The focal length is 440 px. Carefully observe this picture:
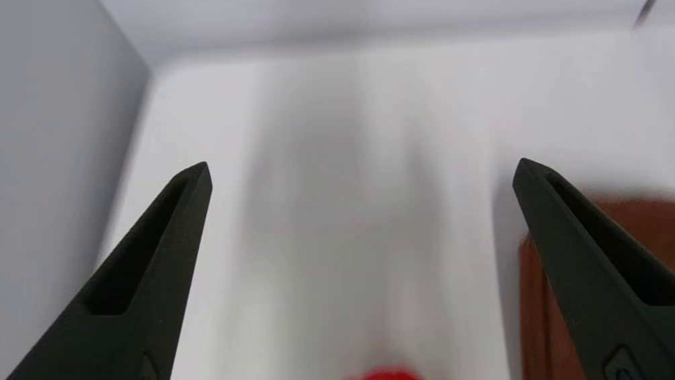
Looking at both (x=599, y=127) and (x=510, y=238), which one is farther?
(x=599, y=127)

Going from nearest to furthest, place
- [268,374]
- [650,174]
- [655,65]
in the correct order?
[268,374], [650,174], [655,65]

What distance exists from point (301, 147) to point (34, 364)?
0.828 ft

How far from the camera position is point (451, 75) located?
0.321 metres

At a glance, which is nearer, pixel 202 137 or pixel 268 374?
pixel 268 374

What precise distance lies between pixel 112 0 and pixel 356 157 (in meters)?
0.217

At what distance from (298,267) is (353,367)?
0.067 meters

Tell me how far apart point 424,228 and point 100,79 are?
26.2 cm

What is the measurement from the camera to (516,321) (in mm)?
235

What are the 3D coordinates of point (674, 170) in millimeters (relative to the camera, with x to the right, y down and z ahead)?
(205, -12, 264)

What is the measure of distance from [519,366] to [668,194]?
5.49 inches

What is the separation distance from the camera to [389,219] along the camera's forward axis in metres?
0.274

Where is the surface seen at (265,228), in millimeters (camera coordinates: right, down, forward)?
(-47, 25, 283)

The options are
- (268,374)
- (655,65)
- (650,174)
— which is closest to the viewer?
(268,374)

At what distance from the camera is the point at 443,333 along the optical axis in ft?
0.780

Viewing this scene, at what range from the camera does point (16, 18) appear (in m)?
0.252

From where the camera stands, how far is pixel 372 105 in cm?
31.8

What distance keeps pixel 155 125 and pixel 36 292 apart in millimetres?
145

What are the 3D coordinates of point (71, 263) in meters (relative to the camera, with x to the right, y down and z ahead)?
(-0.176, 0.049, 0.284)

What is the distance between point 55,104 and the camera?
280 millimetres

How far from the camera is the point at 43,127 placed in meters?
0.269

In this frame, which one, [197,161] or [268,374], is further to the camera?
[197,161]

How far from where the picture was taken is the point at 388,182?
0.287 metres
